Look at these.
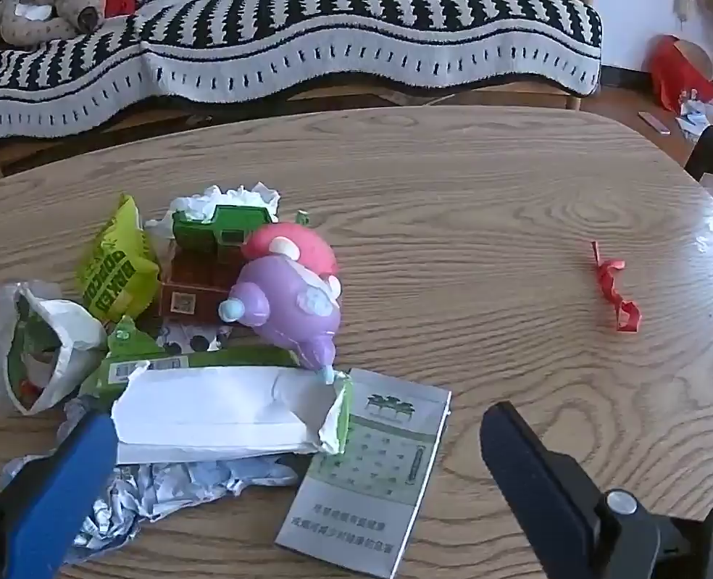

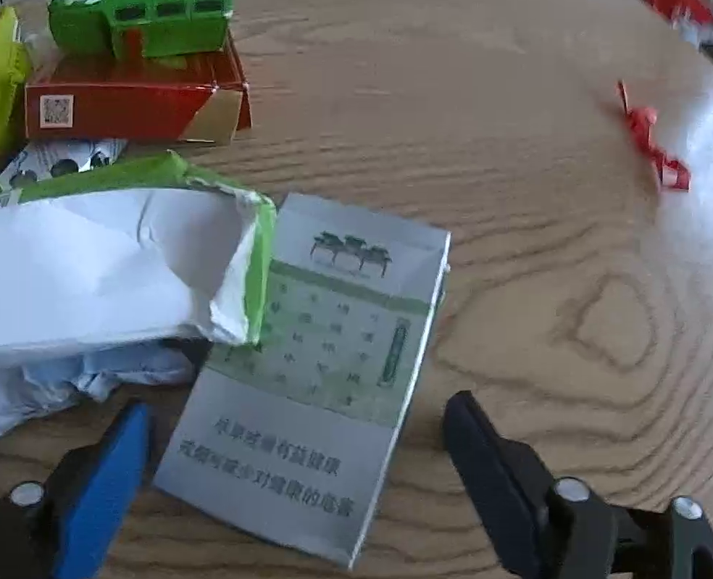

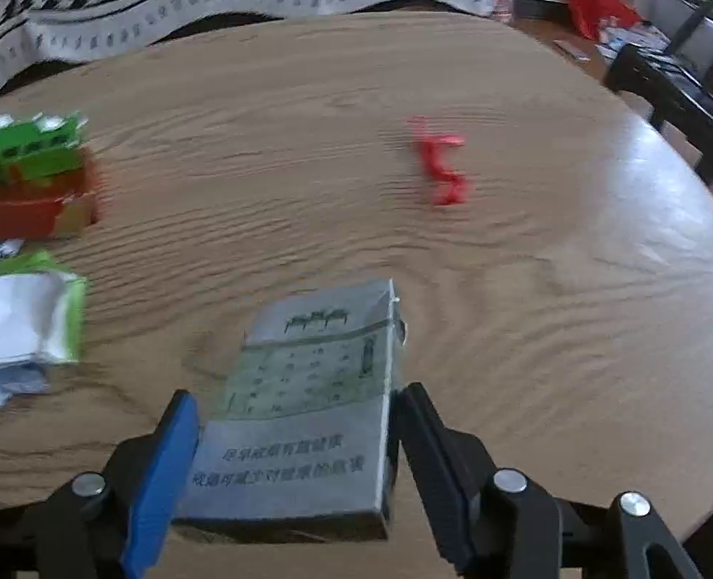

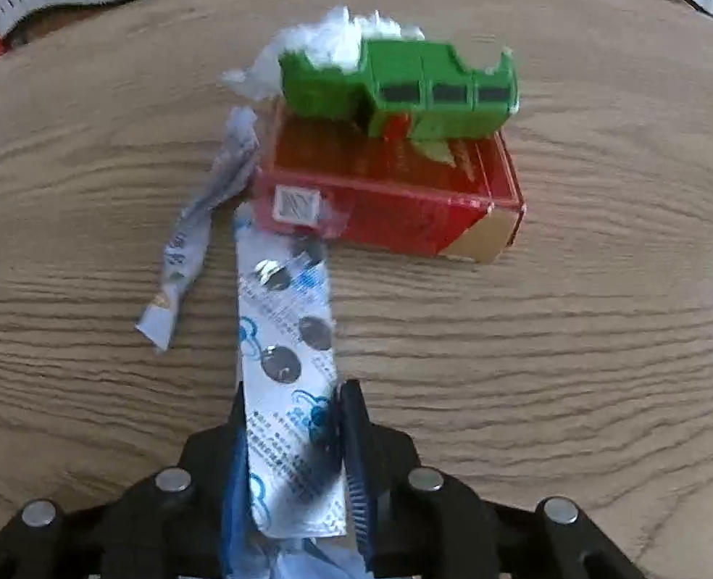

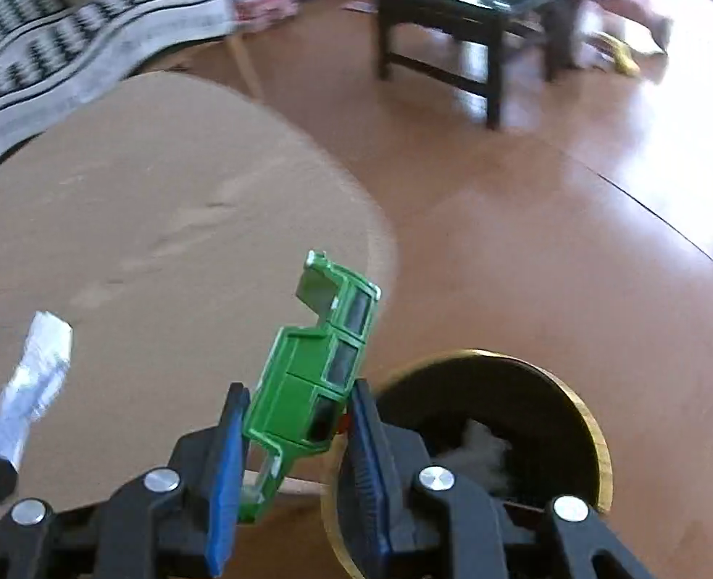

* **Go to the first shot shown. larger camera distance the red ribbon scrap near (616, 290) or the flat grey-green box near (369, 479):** the red ribbon scrap
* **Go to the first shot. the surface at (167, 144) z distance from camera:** 17.5 inches
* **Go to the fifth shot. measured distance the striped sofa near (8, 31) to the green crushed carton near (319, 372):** 62.2 inches
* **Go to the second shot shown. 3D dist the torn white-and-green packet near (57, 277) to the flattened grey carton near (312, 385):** 2.8 inches
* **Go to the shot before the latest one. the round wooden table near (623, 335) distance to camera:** 5.6 inches
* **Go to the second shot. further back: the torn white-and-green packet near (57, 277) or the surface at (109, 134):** the surface at (109, 134)
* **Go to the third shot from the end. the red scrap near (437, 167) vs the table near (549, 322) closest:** the table
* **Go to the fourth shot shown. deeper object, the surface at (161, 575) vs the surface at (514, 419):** the surface at (514, 419)
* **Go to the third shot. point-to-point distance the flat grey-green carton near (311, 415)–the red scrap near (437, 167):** 7.6 inches
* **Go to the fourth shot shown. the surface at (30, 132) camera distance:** 9.1 inches
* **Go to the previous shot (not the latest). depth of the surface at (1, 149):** 9.0 inches
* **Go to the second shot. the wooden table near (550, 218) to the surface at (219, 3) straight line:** 6.3 inches
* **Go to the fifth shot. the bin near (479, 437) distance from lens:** 19.7 inches
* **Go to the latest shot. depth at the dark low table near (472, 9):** 32.9 inches
